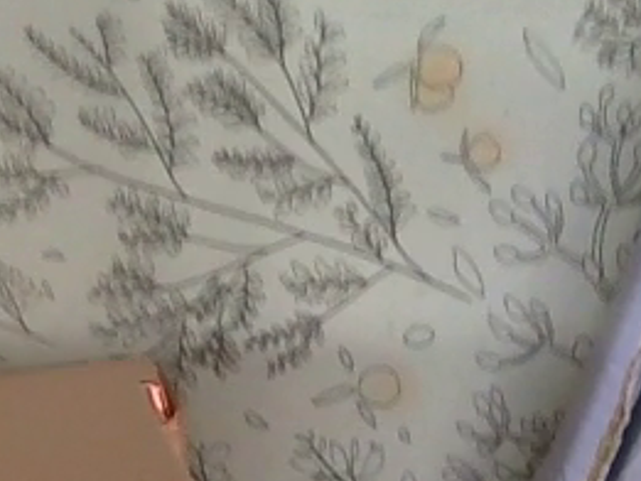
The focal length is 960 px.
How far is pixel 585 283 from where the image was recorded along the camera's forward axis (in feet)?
0.705

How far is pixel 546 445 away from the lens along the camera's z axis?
215 millimetres

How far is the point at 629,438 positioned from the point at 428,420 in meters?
0.045

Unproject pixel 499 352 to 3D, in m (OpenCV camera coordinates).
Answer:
(0.038, 0.024, 0.214)

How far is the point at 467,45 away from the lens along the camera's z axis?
0.701ft

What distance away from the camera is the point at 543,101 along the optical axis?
0.214m

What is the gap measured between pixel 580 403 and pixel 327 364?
0.052 metres

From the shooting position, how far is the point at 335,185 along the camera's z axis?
212 millimetres

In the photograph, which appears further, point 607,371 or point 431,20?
point 431,20

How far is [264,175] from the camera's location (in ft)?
0.694

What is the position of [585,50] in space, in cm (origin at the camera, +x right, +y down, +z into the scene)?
(5.5, -4.0, 21.5)

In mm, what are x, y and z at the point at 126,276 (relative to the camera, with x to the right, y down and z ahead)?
(-43, 8, 210)

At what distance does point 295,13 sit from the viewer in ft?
0.695

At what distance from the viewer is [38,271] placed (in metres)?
0.209

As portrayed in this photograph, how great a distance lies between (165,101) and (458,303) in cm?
7.7

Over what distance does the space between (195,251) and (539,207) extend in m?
0.074

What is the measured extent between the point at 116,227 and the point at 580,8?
10.9 cm

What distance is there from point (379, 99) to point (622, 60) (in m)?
0.051

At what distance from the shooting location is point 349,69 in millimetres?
212
